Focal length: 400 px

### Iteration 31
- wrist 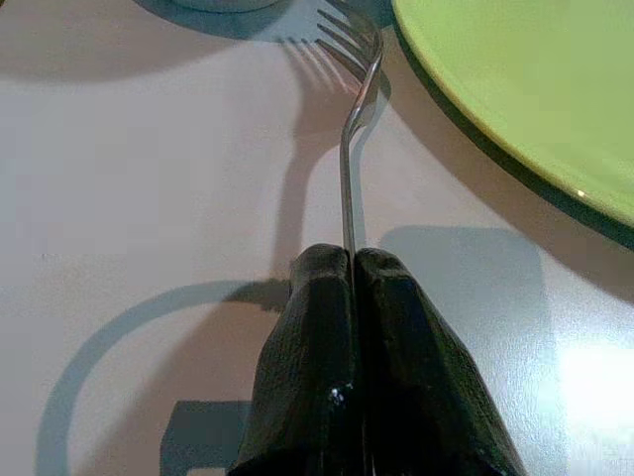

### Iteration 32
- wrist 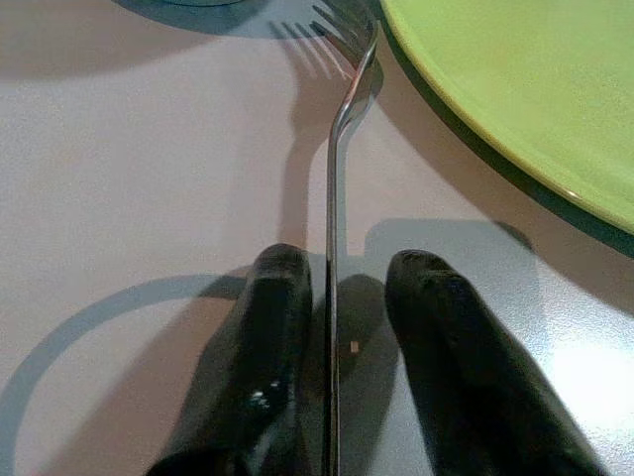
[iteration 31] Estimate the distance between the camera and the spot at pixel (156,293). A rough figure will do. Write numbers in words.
Eleven centimetres
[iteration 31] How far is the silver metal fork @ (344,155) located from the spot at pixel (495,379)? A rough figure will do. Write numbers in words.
Eight centimetres
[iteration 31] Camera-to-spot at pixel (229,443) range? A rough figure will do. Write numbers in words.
Nine centimetres
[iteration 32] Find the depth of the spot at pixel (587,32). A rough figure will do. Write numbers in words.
Sixteen centimetres
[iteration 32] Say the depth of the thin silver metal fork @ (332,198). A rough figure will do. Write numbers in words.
Twelve centimetres
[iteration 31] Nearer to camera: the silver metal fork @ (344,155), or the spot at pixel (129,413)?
The spot at pixel (129,413)
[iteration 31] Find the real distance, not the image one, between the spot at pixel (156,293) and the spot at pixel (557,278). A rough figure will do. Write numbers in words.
Eleven centimetres
